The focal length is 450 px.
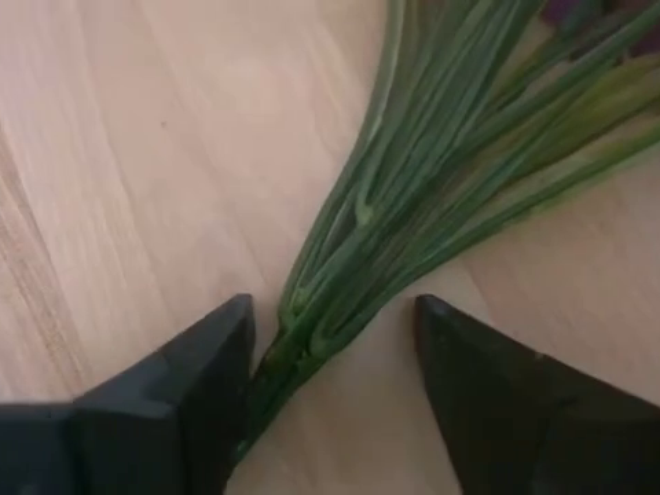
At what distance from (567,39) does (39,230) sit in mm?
134

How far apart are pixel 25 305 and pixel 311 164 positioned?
7.1 cm

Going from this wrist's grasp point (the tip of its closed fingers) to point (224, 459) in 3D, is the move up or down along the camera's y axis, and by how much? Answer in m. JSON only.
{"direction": "down", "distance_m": 0.022}

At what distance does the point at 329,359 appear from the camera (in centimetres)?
9.6

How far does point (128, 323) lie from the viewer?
0.093 m

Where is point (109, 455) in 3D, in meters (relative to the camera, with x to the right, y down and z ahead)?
(-0.020, 0.019, 0.039)

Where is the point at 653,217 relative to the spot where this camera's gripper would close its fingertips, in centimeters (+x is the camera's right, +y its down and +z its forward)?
(7.7, -2.5, 0.4)

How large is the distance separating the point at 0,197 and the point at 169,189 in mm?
38

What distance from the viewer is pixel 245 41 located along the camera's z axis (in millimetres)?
108

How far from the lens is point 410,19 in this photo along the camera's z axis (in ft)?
0.364

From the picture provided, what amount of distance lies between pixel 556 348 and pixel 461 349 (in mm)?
33

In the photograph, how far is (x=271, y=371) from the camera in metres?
0.093

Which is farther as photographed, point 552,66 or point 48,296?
point 552,66

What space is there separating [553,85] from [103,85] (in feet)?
0.353

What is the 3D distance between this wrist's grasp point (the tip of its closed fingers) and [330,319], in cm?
1.5

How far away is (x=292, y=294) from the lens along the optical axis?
0.095 m

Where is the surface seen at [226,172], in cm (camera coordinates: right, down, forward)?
(-2.4, -1.7, 10.1)

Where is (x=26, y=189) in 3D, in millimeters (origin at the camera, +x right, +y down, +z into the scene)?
(-69, -13, 95)

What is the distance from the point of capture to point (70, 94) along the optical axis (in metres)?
0.100

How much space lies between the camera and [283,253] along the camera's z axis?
0.099 meters

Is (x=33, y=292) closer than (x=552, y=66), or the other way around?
(x=33, y=292)

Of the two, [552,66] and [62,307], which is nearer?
[62,307]

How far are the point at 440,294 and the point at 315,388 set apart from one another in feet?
0.116

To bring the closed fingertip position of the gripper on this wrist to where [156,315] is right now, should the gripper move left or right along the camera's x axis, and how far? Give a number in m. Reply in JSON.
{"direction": "left", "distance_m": 0.039}

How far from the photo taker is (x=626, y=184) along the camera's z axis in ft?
0.377
